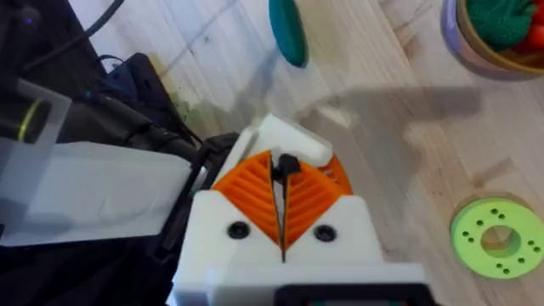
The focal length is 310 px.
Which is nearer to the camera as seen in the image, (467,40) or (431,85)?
(467,40)

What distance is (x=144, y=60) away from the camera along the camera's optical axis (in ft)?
1.393

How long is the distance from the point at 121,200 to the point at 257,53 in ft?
0.868

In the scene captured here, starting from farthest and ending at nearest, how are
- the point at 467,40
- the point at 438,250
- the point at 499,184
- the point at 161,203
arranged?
the point at 438,250 → the point at 499,184 → the point at 467,40 → the point at 161,203

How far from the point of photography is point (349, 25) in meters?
0.358

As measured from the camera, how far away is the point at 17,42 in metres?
0.114

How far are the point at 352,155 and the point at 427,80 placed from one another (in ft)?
0.388

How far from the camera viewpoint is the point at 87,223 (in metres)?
0.175

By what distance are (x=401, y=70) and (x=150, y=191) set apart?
0.293 metres

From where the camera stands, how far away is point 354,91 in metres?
0.367

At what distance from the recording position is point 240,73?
400 mm

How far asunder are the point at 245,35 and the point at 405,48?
0.191 meters

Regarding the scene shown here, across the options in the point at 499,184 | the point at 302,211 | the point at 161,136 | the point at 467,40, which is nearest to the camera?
the point at 302,211

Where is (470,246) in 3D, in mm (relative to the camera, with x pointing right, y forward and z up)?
(215, 343, -108)

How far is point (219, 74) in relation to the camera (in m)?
0.407

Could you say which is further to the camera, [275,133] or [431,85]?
[431,85]

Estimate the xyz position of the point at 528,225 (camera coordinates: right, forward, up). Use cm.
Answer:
(26.5, 32.5, -8.1)

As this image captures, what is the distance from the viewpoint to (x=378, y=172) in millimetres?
374

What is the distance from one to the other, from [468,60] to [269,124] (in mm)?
234

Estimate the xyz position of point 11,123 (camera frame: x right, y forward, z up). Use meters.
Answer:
(-0.101, 0.118, 0.009)

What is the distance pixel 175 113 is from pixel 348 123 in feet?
0.760

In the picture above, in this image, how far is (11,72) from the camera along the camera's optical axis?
118 mm
